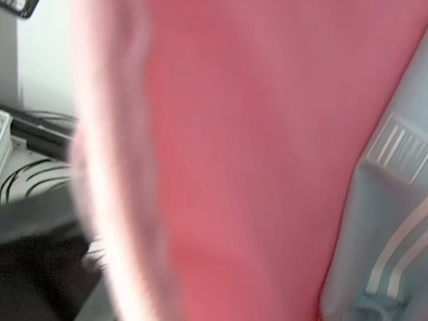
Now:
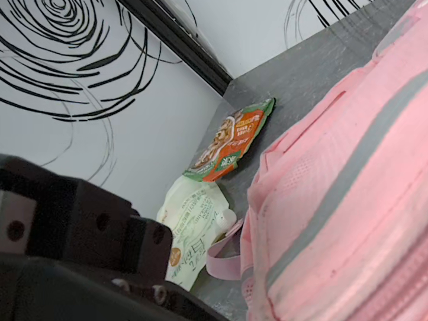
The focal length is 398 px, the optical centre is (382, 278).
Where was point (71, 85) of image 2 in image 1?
hidden
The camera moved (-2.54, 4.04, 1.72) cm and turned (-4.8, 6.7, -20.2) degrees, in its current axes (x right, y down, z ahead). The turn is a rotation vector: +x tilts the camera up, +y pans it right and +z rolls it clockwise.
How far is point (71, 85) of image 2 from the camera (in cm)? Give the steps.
In image 1: hidden, so can't triangulate
Estimated depth ≈ 61.7 cm
